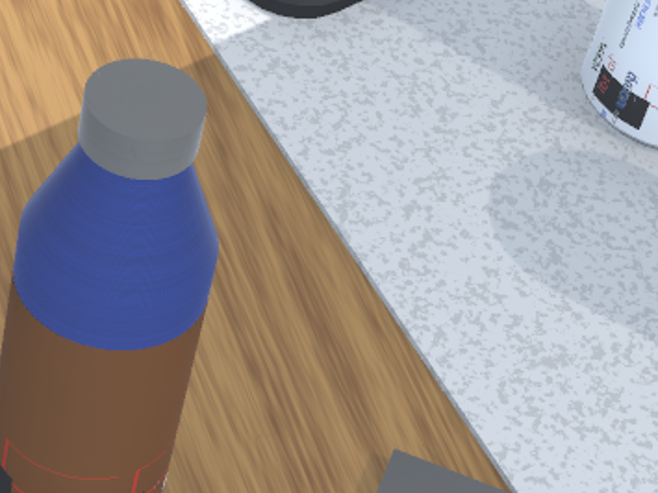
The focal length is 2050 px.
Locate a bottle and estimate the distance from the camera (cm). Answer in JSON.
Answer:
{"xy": [102, 323], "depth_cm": 52.0}

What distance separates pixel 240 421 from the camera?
2.105 ft

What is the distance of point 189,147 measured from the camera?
1.641 feet

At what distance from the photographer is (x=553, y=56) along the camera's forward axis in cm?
80.1

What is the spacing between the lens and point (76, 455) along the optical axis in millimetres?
556

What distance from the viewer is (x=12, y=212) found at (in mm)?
686
